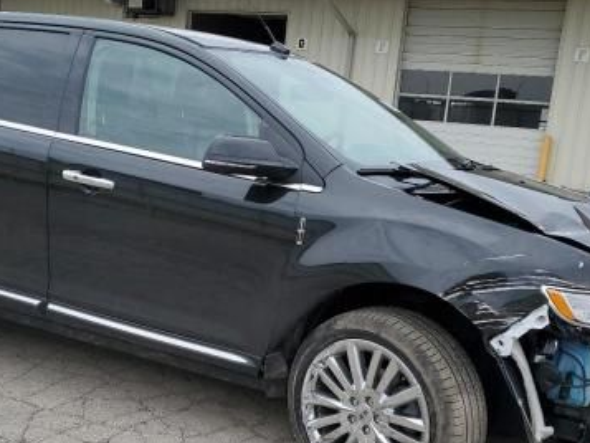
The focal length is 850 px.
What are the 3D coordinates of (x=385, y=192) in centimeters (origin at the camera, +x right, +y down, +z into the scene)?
(35, -11, 331)

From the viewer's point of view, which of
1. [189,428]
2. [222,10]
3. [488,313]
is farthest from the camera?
[222,10]

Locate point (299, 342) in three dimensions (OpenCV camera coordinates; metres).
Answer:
(0.02, 0.49, 3.45)

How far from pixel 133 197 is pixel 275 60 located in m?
1.07

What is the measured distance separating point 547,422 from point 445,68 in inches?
499

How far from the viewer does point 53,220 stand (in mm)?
3855

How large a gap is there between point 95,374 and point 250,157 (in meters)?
1.69

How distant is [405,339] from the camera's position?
3.10 meters

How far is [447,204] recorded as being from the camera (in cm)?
326

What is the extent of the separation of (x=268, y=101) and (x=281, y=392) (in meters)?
1.22

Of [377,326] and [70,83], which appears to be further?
[70,83]

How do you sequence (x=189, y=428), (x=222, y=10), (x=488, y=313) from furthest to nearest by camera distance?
(x=222, y=10), (x=189, y=428), (x=488, y=313)

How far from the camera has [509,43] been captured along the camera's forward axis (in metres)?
14.6

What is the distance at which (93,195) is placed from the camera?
3744mm

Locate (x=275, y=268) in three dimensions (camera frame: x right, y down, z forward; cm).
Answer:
(-8, 19, 340)

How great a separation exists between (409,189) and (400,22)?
12483 millimetres

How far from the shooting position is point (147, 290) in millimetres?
3667

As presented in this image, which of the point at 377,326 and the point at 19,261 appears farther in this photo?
the point at 19,261

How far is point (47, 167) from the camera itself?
3.85 meters

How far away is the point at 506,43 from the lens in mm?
14654

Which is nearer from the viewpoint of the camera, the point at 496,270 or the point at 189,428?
the point at 496,270

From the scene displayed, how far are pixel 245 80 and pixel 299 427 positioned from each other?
1470 millimetres

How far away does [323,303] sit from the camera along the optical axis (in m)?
3.35
